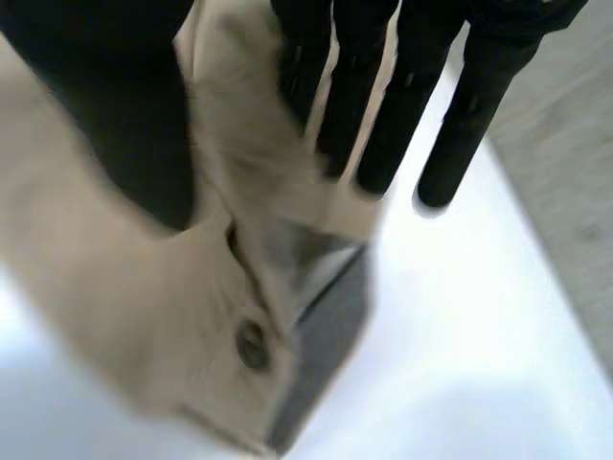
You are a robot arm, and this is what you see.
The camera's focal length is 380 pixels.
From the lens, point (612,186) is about 529 mm away.
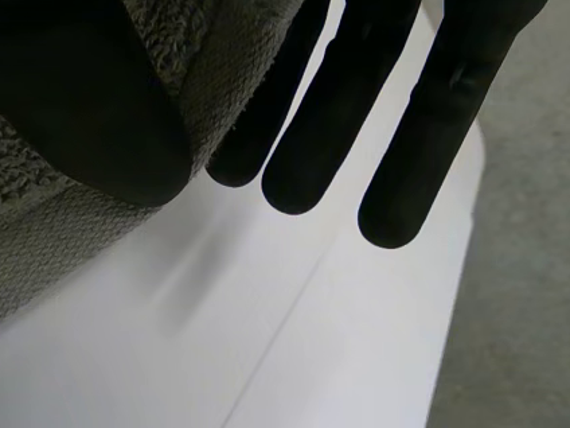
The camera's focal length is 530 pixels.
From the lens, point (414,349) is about 337 mm away.
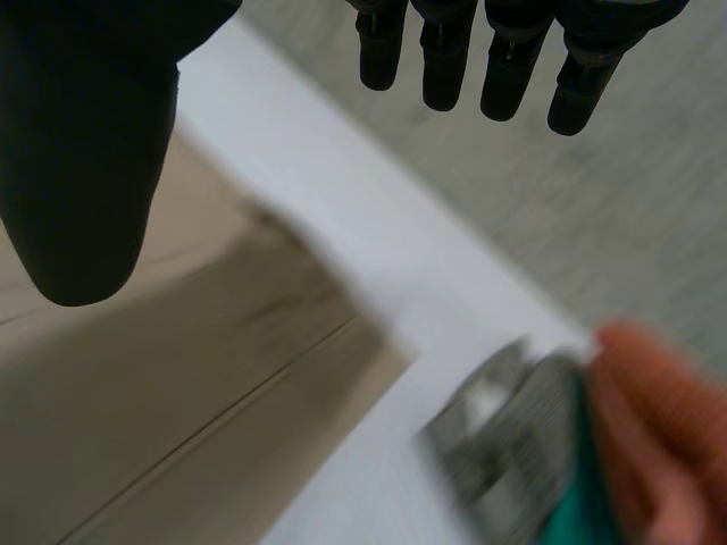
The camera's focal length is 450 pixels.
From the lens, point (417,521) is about 235 mm away.
